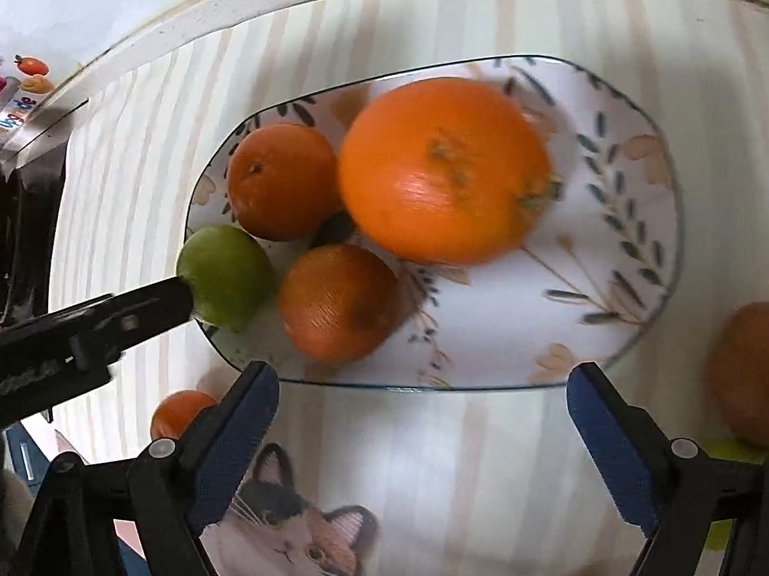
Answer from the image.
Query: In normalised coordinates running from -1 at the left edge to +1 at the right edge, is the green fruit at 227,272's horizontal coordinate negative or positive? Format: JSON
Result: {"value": "negative"}
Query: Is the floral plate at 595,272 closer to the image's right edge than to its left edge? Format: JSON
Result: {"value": "yes"}
